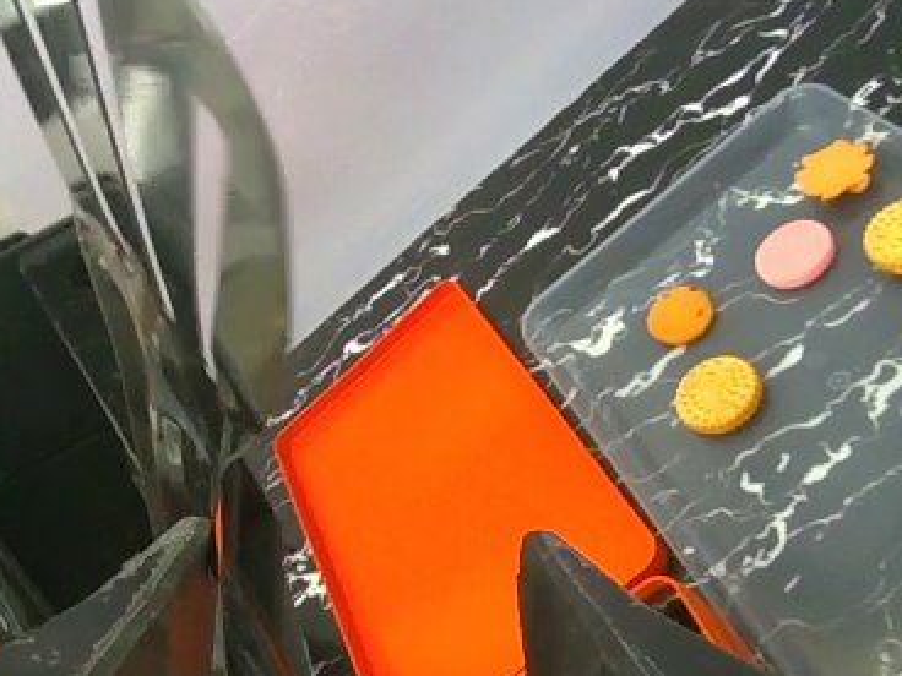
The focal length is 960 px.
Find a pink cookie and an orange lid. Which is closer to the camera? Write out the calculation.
Pink cookie: at (795, 255), depth ≈ 56.1 cm
Orange lid: at (435, 456), depth ≈ 67.9 cm
Comparison: 56.1 < 67.9
Closer to the camera: pink cookie
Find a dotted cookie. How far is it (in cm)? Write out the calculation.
Pixel: (724, 385)
Edges: (689, 425), (749, 365)
Size in pixels = √((749 − 689)² + (425 − 365)²) = 85 px
True size ≈ 4.7 cm
Depth = focal length × true size / size in pixels = 960 × 4.7 / 85 = 53.1 cm
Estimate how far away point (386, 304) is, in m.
0.810
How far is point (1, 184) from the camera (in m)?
0.768
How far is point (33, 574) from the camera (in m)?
0.248
